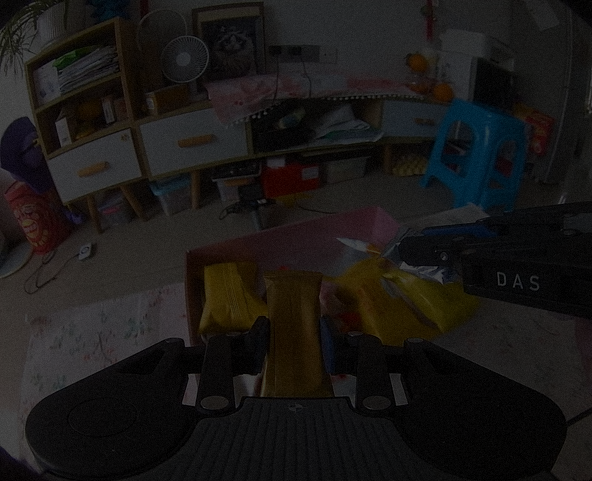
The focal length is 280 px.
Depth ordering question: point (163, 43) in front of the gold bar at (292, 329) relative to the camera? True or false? false
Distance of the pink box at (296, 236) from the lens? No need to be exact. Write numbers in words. thirty-four centimetres
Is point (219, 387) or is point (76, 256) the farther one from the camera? point (76, 256)
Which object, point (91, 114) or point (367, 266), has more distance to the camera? point (91, 114)
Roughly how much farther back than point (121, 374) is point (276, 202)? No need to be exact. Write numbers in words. ninety-nine centimetres
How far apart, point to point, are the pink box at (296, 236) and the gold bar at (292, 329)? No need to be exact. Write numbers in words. twenty centimetres
